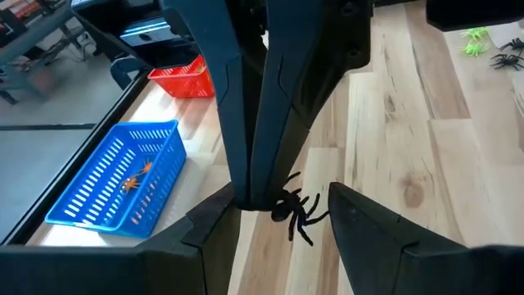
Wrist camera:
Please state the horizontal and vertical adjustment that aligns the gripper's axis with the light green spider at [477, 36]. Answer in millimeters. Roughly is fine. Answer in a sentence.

Shift 294 millimeters right and 79 millimeters up.

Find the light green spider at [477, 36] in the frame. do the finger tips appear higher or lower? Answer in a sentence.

In the frame, the finger tips appear lower than the light green spider at [477, 36].

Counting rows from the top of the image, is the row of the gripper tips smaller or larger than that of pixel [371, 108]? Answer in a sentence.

The row number is larger for the gripper tips.

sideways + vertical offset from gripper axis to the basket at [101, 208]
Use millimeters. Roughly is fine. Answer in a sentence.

Adjust 224 millimeters left and 135 millimeters down.

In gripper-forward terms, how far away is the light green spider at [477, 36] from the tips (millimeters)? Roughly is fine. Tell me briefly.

Approx. 311 millimeters.

